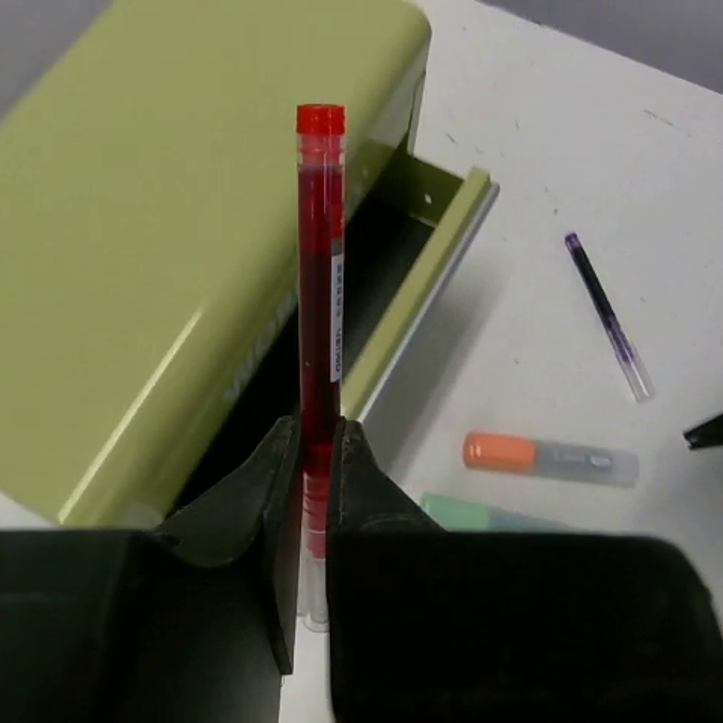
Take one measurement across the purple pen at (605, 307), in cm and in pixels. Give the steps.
Real size ≈ 14.0 cm
Edge pixels: (572, 234), (647, 398)
Size in pixels = sqrt((647 - 572)^2 + (398 - 234)^2) = 180 px
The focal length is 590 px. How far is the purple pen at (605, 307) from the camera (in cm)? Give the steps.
Distance from the camera = focal length * real size / size in pixels = 590 * 14.0 / 180 = 45.9 cm
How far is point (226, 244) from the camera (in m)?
0.24
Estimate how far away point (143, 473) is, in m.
0.22
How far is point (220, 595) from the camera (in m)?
0.05
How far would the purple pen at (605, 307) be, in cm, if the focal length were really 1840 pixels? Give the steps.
Distance from the camera = focal length * real size / size in pixels = 1840 * 14.0 / 180 = 143.1 cm
